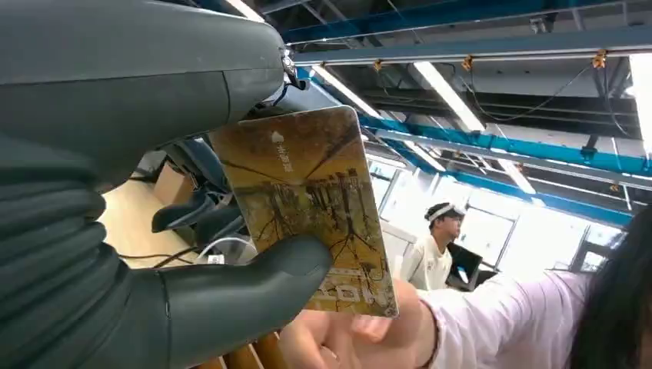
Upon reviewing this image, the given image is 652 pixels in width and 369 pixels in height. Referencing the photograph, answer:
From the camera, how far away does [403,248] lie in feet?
2.090

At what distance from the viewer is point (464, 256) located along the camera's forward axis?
112.90 inches

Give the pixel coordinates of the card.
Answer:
(308, 207)
